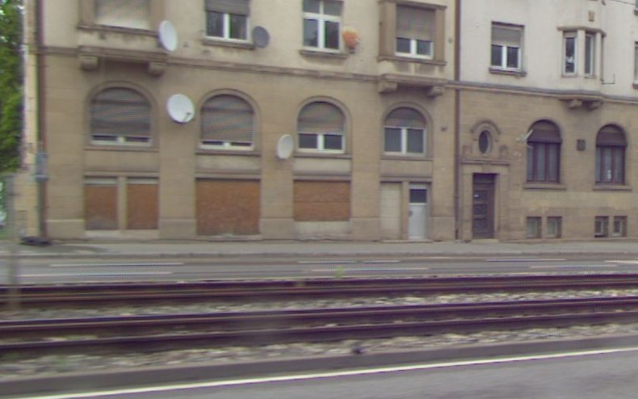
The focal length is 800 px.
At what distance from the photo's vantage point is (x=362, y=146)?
29832 mm

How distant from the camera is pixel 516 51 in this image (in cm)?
3211

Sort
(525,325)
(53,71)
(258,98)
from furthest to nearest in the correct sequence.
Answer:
(258,98), (53,71), (525,325)

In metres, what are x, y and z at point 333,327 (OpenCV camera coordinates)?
(0.18, 1.41, 9.28)

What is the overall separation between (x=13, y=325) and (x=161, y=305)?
2.12 meters

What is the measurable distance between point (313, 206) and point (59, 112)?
28.1 ft

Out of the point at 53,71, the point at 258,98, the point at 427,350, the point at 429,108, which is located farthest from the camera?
the point at 429,108

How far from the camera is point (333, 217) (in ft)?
97.5

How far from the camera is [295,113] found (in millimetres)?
29230

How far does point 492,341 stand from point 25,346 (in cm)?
461

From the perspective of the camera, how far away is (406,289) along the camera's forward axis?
13085mm

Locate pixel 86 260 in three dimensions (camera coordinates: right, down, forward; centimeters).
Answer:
(-516, 135, 1972)

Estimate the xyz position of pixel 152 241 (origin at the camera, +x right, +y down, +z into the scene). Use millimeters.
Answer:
(-4879, 1236, 25810)

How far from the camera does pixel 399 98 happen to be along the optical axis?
30.3m

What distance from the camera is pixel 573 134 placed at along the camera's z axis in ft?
108

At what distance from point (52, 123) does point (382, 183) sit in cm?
1106

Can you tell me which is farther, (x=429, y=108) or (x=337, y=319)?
(x=429, y=108)

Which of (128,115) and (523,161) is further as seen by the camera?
(523,161)

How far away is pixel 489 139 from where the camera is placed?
3154 cm

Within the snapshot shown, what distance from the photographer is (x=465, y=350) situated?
829 cm

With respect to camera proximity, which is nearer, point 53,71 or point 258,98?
point 53,71

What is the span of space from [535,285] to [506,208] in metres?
18.2

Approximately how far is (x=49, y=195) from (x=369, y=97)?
10979 millimetres
